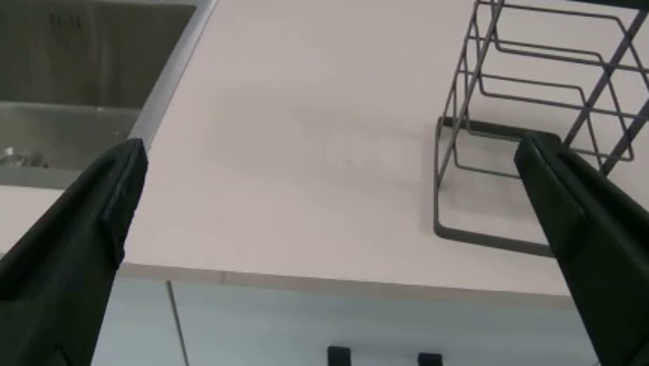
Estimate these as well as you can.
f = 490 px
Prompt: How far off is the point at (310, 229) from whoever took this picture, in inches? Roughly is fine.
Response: 14 inches

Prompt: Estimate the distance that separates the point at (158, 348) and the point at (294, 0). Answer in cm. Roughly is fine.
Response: 46 centimeters

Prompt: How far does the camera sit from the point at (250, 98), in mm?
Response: 477 millimeters

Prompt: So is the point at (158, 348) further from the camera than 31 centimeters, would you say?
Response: yep

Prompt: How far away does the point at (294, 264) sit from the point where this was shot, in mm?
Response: 334 millimeters

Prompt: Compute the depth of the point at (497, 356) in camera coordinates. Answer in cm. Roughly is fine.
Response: 42 centimeters

